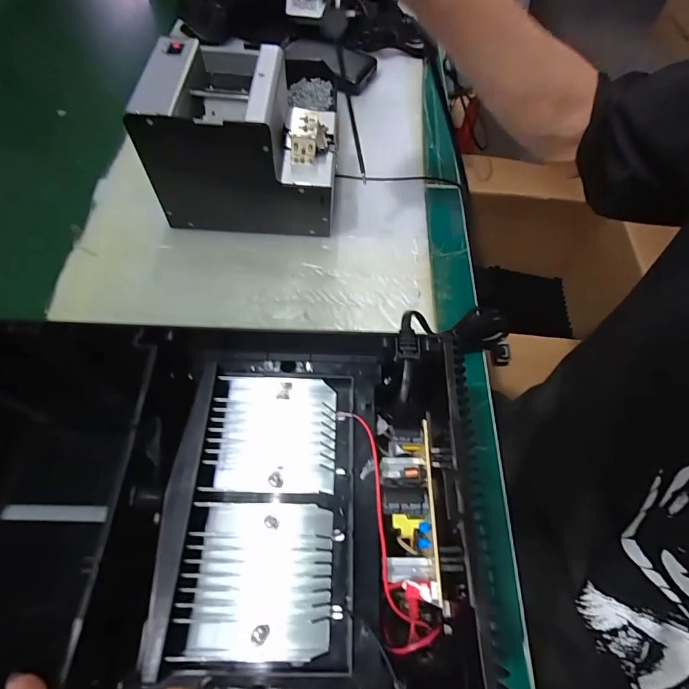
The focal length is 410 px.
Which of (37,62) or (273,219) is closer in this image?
(273,219)

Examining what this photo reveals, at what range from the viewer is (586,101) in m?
0.315

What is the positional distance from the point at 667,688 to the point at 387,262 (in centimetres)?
38.2

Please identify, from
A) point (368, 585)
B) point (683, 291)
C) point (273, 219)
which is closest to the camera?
point (368, 585)

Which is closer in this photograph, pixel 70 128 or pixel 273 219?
pixel 273 219

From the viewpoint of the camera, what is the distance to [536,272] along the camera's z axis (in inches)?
47.78

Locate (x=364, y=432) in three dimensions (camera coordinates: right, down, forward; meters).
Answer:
(0.013, 0.056, 0.269)

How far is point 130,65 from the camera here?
46.96 inches

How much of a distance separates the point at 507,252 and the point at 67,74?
1.351 meters

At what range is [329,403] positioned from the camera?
27.3cm

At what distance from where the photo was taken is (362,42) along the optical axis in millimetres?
622

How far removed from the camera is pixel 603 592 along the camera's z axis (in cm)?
29.7

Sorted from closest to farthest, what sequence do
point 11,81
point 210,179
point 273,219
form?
point 210,179 → point 273,219 → point 11,81

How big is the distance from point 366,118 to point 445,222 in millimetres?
217

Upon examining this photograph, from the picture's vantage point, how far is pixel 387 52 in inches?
24.66

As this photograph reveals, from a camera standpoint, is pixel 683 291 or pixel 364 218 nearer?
pixel 683 291

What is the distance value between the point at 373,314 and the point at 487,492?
0.194m

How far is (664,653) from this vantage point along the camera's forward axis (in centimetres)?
25.3

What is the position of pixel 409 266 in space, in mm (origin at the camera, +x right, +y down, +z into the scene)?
(72, -89, 451)

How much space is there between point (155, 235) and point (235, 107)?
166 millimetres

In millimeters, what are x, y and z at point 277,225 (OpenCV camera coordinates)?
(-76, -135, 453)

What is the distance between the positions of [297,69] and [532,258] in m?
0.918

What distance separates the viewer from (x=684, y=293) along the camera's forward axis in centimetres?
26.3
